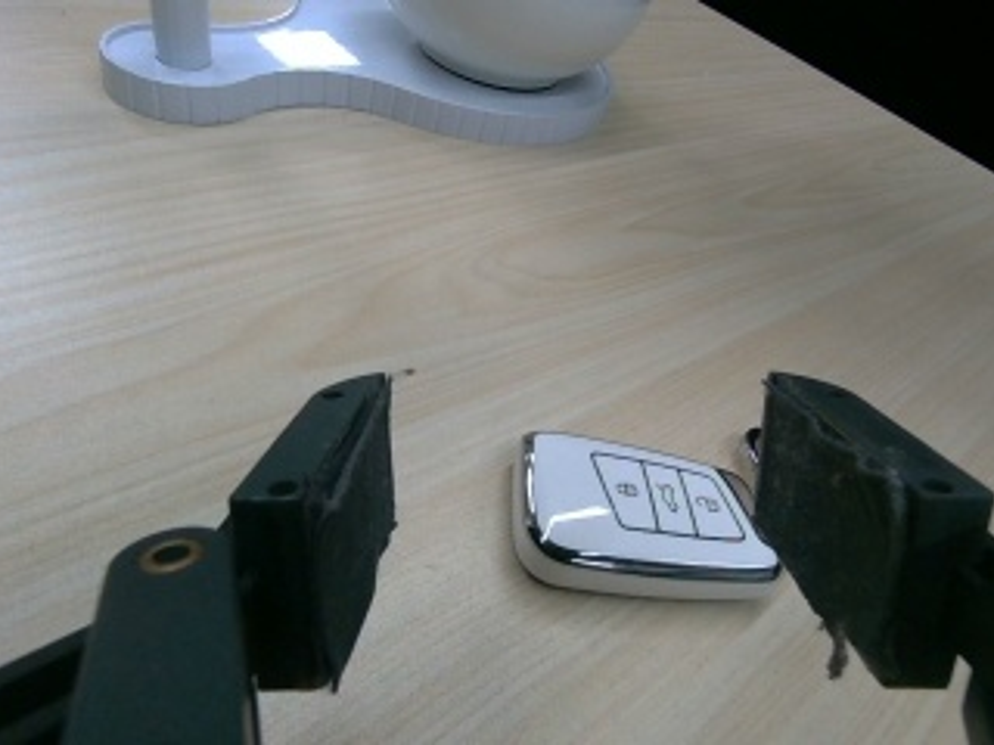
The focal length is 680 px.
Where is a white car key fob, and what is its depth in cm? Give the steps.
Pixel: (629, 516)
Endpoints: (637, 594), (657, 456)
Apparent size = √((657 − 637)² + (594 − 456)²) = 139 px
Actual size ≈ 3.6 cm
Depth = focal length × actual size ÷ apparent size = 680 × 3.6 ÷ 139 = 17.6 cm
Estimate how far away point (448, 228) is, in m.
0.253
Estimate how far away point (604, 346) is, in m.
0.229
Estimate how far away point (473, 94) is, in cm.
30.8
